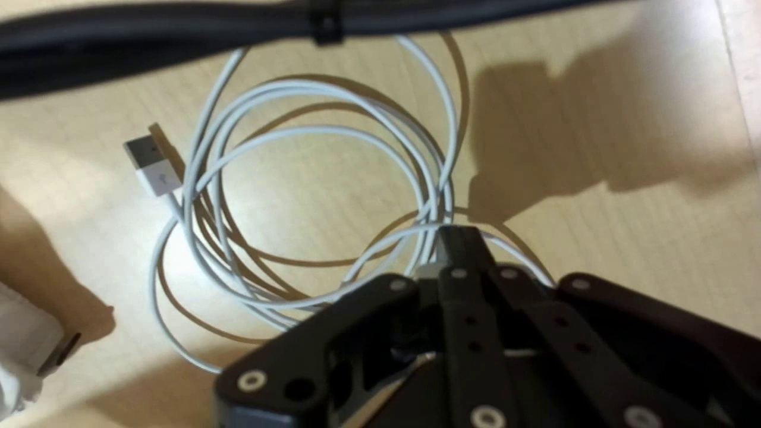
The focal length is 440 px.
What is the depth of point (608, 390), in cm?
7.6
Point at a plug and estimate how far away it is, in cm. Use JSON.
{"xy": [153, 166], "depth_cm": 18.6}
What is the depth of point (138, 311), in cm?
21.9
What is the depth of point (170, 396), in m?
0.237
